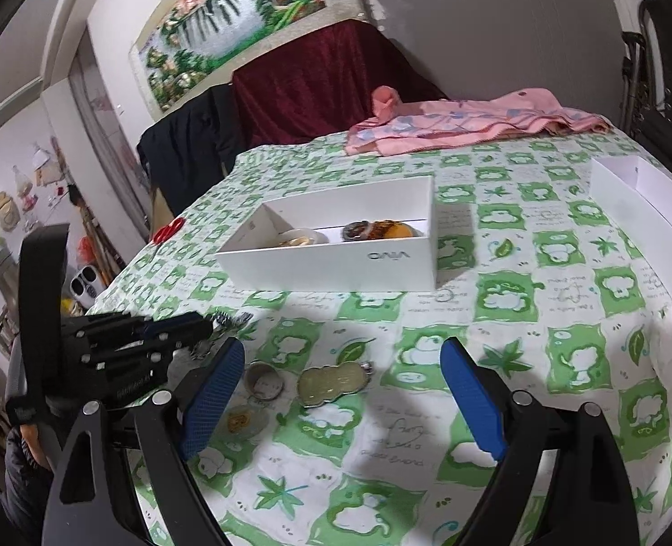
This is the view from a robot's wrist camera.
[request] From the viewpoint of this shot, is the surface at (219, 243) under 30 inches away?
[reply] yes
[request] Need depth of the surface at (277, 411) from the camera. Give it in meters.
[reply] 0.150 meters
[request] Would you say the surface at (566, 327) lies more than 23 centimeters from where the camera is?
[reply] no
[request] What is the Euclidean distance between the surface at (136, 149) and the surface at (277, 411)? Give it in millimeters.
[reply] 1287 millimeters
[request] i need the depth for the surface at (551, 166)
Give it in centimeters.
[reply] 25.0 centimeters
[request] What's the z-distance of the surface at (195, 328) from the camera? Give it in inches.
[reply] 7.5 inches
